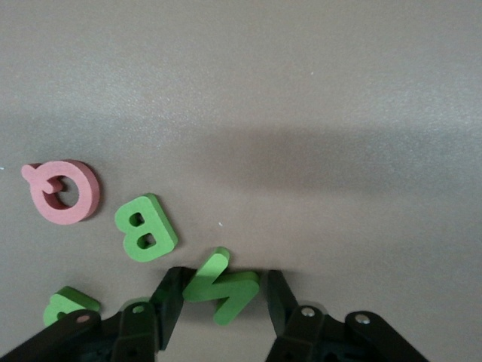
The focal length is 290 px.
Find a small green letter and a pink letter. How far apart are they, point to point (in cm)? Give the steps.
Small green letter: pixel (141, 218), depth ≈ 15.0 cm
Pink letter: pixel (42, 176), depth ≈ 14.3 cm
Difference in the image plane ≈ 5.2 cm
Depth difference = 15.0 − 14.3 = 0.7 cm
Total distance = √(difference in the image plane² + depth difference²) = √(5.2² + 0.7²) = 5.2 cm
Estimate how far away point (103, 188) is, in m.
0.15
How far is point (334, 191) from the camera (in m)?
0.14
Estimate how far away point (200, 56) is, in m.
0.14
